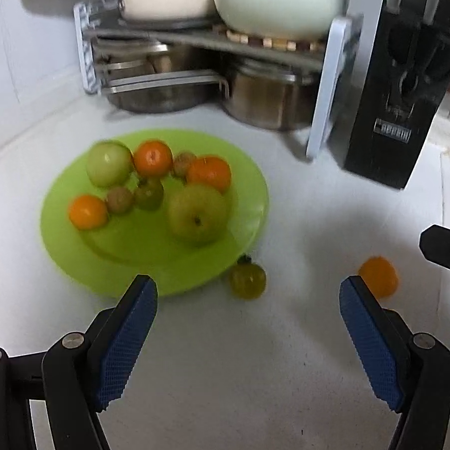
Q1. Which way could the loose orange @ (378, 276) slide in the image and risk hitting the small green fruit @ (247, 281), right or left?
A1. left

Q2. Looking at the front of a transparency of this image, is the loose orange @ (378, 276) on the left or right of the small green fruit @ (247, 281)?
A2. right

Q3. If the camera pans right, does the green plate @ (132, 255) leave the frame later or earlier than whatever is at the centre right now?
A3. earlier

Q4. Ranking the objects by how close they appear to the image's bottom edge, closest first, does the loose orange @ (378, 276) rank above the black knife block @ (406, 100)?
A4. yes

